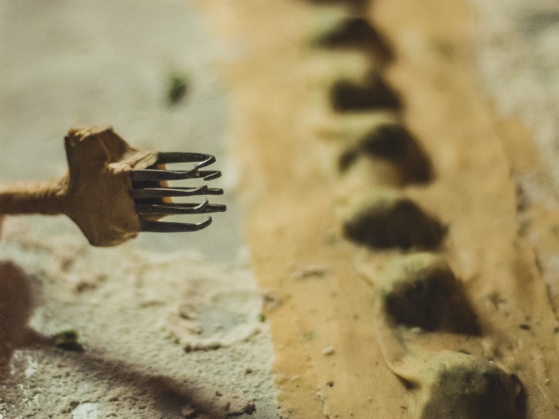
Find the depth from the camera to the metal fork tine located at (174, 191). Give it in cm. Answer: 40.9 cm or so.
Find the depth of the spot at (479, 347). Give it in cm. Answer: 42.4 cm or so.
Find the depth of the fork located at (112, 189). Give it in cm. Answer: 40.7 cm or so.
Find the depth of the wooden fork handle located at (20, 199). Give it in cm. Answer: 43.9 cm or so.
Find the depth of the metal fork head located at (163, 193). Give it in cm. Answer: 40.1 cm or so.
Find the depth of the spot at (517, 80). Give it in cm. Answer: 58.0 cm or so.
